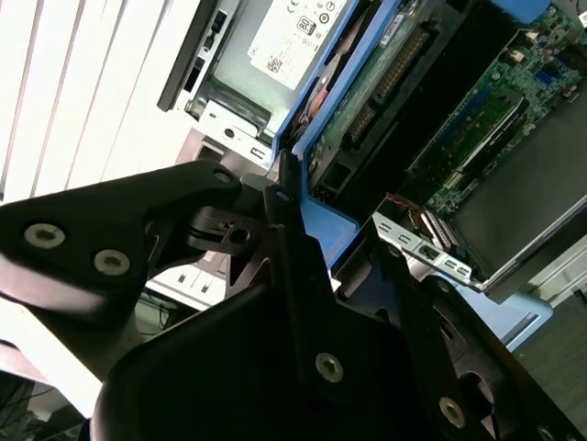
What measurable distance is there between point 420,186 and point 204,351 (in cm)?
39.8

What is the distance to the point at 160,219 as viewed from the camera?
88 millimetres

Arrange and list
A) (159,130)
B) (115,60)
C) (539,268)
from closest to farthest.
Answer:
(539,268) < (115,60) < (159,130)

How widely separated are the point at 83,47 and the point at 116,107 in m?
0.070

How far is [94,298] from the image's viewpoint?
0.064 m

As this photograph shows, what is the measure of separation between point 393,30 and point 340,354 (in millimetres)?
108

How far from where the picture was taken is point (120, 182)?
87mm

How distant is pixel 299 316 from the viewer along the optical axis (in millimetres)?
73

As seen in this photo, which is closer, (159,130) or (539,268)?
(539,268)

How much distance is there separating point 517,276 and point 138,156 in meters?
0.454

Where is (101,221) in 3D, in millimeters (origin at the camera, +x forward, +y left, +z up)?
(75, 40, -1)

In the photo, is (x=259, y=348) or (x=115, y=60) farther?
(x=115, y=60)

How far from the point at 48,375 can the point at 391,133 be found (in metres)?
0.114

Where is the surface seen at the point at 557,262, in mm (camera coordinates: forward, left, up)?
(538, -397, -66)

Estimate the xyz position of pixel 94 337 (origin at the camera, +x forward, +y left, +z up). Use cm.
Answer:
(6.6, 3.6, -2.2)

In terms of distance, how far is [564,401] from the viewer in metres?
2.028

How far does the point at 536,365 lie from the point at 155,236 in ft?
7.743

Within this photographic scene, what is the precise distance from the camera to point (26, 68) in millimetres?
422

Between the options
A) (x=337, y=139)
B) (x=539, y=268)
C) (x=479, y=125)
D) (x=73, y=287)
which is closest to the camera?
(x=73, y=287)

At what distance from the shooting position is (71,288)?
63mm

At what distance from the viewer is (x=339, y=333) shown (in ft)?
0.244

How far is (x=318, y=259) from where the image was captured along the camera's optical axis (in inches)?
3.63

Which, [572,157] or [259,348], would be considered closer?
[259,348]
